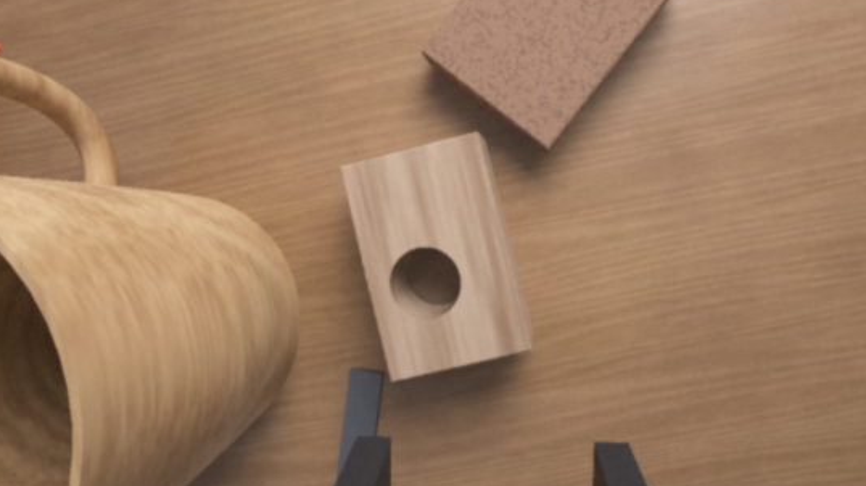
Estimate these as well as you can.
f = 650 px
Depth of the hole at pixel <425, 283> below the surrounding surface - 2.6 cm
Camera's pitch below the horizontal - 80 degrees
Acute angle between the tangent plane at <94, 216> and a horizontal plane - 89 degrees
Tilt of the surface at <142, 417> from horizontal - 89 degrees
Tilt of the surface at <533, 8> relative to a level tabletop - 0 degrees
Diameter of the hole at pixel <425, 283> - 2.2 cm
